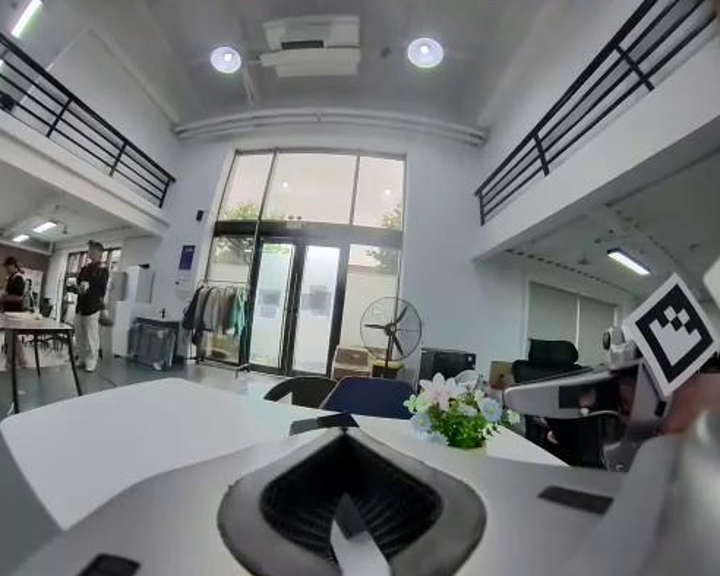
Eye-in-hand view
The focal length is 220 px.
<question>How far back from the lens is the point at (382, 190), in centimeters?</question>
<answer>approximately 409.1cm</answer>
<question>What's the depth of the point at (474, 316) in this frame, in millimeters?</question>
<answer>approximately 3462mm</answer>
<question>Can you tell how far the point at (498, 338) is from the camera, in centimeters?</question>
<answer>approximately 340.7cm</answer>
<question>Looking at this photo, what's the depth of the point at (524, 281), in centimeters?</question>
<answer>approximately 359.6cm</answer>
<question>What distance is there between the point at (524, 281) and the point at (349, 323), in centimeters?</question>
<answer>approximately 329.0cm</answer>
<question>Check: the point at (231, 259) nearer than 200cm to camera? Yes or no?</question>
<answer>no</answer>
